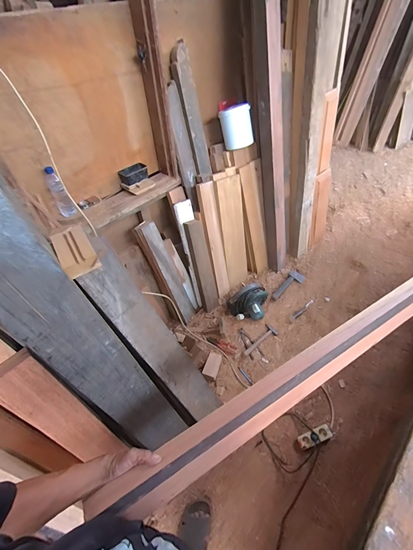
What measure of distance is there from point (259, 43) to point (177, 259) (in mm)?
1197

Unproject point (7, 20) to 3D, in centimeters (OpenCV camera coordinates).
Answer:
(-64.6, -82.7, 85.3)

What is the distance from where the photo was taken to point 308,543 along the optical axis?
1039 mm

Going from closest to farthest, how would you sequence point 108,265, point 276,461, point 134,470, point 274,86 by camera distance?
point 134,470, point 108,265, point 276,461, point 274,86

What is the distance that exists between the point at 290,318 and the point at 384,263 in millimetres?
905

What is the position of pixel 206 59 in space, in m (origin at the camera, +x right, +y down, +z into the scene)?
(-0.001, -1.176, 1.435)

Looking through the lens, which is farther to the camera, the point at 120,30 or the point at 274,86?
the point at 274,86

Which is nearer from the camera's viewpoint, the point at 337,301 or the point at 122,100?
the point at 122,100

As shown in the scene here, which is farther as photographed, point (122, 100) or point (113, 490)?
point (122, 100)

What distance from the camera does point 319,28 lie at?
121.7cm

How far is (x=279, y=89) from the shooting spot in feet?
4.55

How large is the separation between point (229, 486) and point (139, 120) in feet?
5.85

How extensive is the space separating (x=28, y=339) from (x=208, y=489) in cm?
106.2

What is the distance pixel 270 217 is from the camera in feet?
5.94

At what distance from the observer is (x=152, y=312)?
3.301ft

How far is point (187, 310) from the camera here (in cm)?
174.4

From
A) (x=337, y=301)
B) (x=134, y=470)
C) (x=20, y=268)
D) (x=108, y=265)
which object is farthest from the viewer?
(x=337, y=301)

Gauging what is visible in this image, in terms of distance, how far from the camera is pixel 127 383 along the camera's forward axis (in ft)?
2.51

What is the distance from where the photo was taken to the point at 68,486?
47.8 centimetres

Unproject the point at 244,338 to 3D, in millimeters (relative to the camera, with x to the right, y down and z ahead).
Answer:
(231, 388, 1608)

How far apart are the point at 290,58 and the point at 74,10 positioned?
1.02m

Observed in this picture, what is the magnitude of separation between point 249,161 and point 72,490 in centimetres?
168.6

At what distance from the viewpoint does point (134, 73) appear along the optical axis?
3.877 feet
